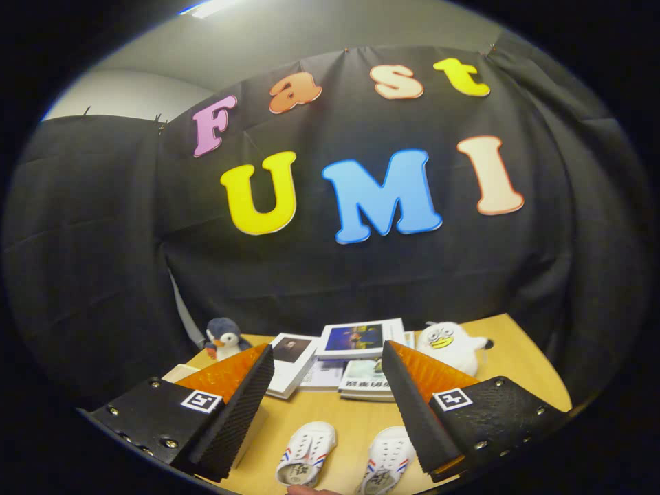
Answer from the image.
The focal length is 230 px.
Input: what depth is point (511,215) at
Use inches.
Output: 22.4 inches.
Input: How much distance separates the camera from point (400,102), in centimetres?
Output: 61.9 centimetres.
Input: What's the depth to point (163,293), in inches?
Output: 36.1 inches.
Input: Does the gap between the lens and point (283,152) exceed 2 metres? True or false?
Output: False.
